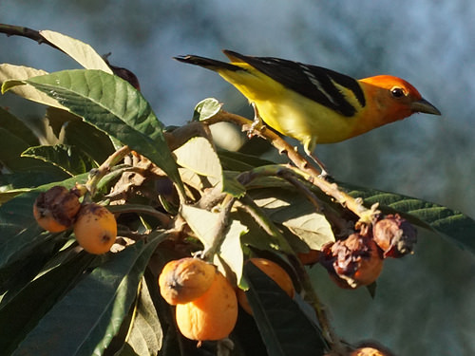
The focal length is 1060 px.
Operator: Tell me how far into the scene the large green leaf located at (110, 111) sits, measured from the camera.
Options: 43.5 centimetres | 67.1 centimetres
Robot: 67.1 centimetres
